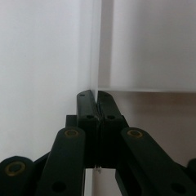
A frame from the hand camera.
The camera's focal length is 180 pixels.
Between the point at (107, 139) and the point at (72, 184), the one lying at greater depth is the point at (107, 139).
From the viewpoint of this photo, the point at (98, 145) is 3.2 inches away.
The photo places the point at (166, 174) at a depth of 2.2 inches.
